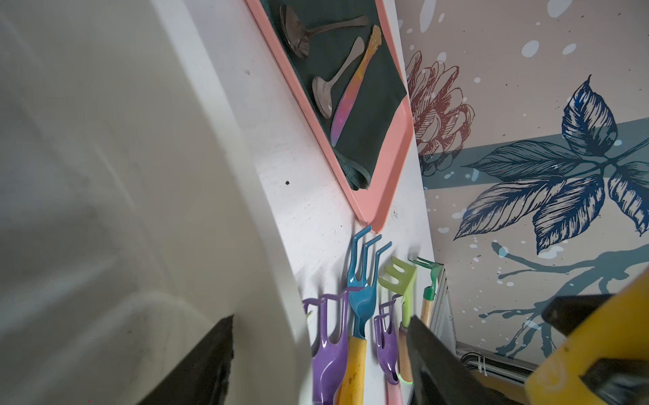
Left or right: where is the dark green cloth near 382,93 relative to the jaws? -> right
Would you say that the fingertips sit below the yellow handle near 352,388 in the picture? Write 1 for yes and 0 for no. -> 0
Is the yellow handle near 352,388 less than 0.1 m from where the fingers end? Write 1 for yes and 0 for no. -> 0
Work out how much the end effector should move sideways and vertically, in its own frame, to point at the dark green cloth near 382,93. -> right by 0.090 m; up by 0.065 m
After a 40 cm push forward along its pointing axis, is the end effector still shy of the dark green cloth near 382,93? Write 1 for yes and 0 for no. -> 0
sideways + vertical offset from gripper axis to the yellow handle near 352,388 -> right by 0.032 m; down by 0.171 m
